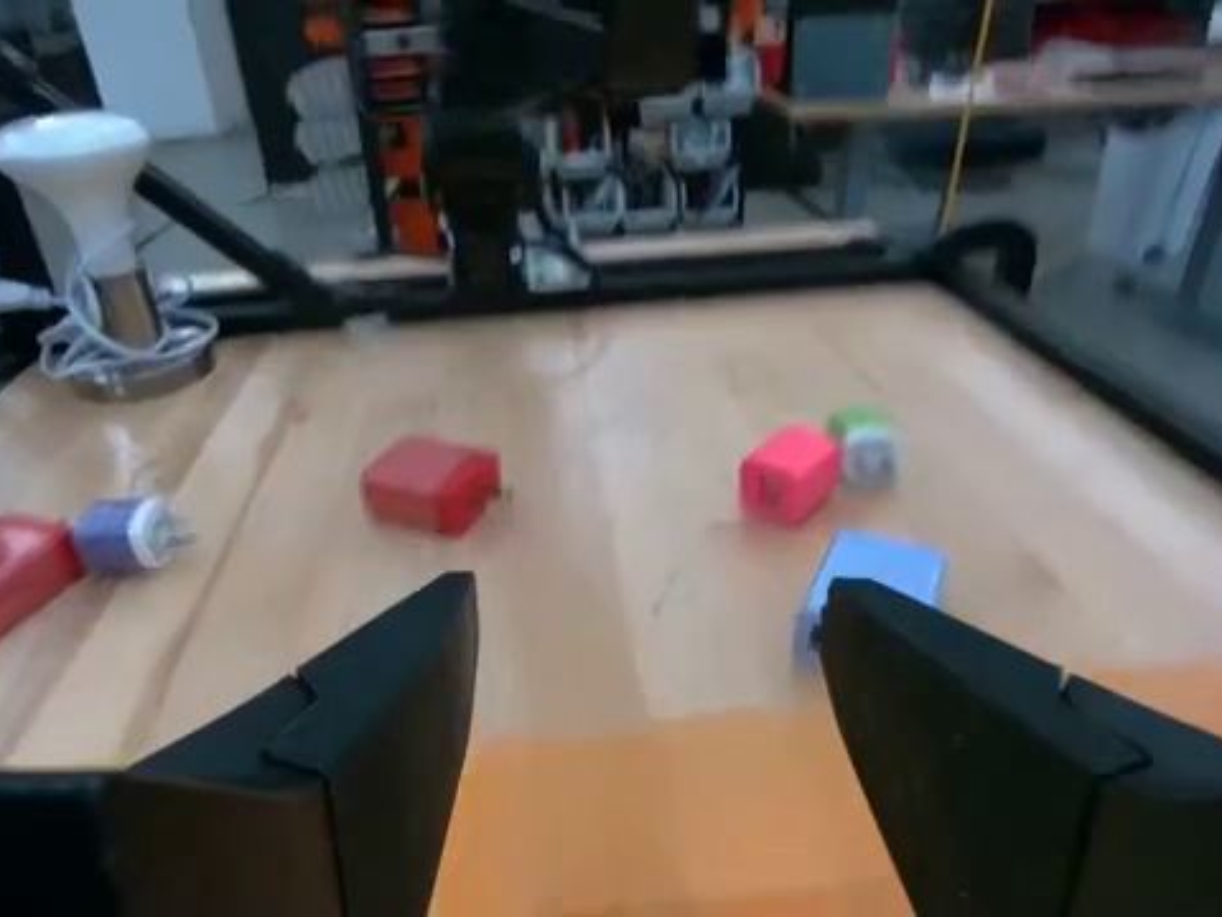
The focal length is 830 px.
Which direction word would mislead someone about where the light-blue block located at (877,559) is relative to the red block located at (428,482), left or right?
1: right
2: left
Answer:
2
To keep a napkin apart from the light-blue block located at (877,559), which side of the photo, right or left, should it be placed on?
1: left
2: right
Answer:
1
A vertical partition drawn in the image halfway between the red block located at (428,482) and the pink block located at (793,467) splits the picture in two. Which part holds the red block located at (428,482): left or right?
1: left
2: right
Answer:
1
